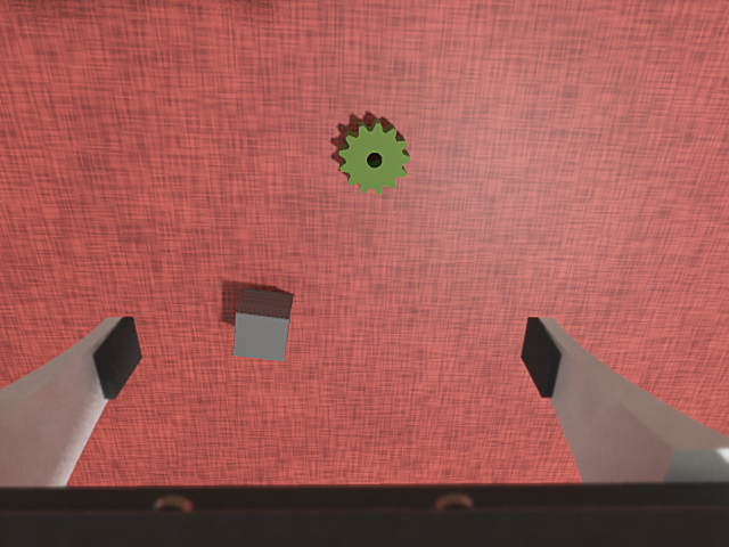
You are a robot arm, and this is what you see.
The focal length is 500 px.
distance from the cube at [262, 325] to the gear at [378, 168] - 12 centimeters
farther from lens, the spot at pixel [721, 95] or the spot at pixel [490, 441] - the spot at pixel [490, 441]
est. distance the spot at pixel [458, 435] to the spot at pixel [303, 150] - 27 centimeters
